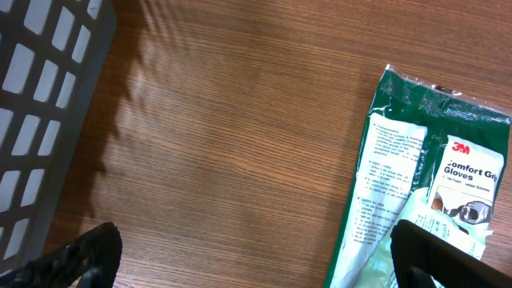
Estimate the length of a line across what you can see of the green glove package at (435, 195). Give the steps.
Physical size ≈ 12.9 cm
Edges: (354, 175), (492, 210)
Size in the image = √((492 − 354)² + (210 − 175)²) = 142 px
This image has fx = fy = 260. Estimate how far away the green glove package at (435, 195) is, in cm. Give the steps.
Distance from the camera = focal length × physical size ÷ size in the image = 260 × 12.9 ÷ 142 = 23.6 cm
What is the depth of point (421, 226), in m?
0.201
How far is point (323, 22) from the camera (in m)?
0.256
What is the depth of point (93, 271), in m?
0.080
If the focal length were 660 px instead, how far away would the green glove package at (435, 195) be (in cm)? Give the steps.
Distance from the camera = focal length × physical size ÷ size in the image = 660 × 12.9 ÷ 142 = 60.0 cm
